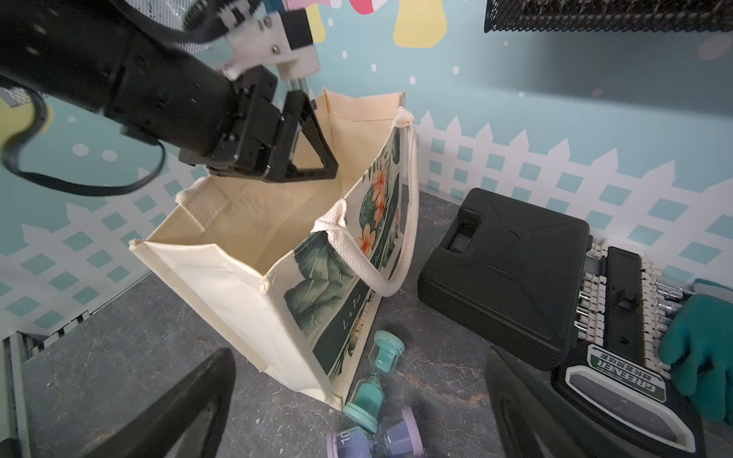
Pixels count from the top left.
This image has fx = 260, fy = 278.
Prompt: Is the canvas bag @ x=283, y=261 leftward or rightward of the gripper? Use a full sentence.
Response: The side of the gripper that the canvas bag @ x=283, y=261 is on is the left.

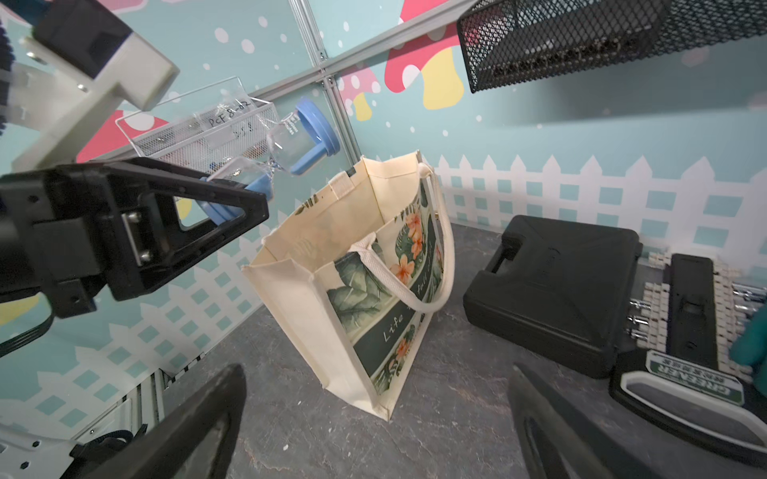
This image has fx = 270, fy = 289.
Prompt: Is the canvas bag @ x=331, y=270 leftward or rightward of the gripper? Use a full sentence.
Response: The side of the gripper that the canvas bag @ x=331, y=270 is on is the left.

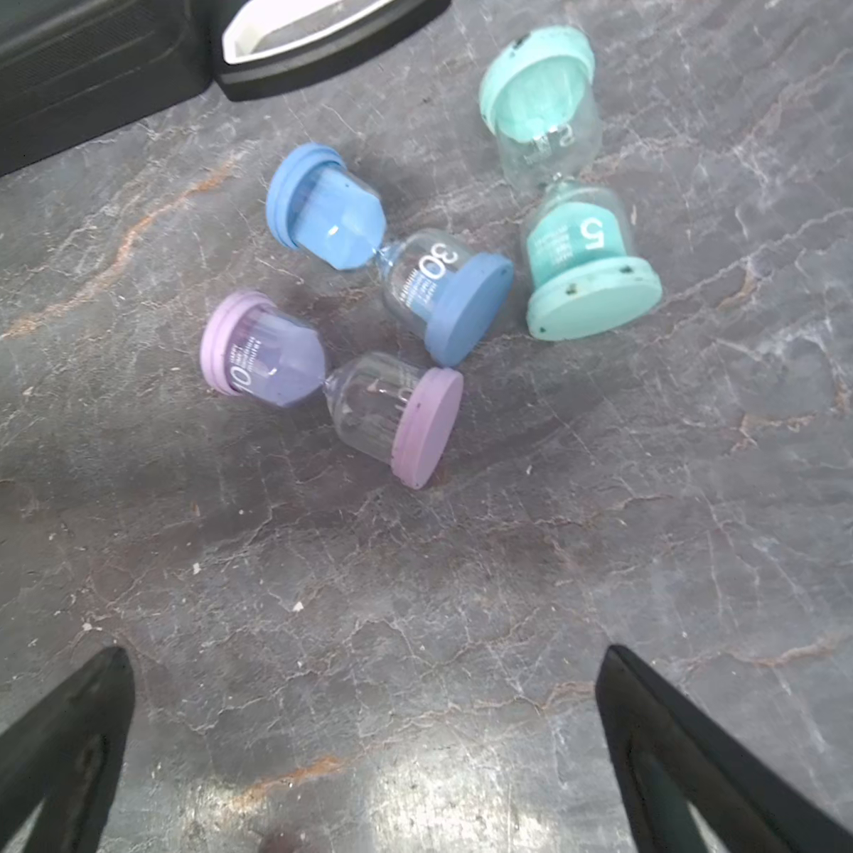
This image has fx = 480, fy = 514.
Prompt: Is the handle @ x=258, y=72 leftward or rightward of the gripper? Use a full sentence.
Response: The side of the gripper that the handle @ x=258, y=72 is on is the left.

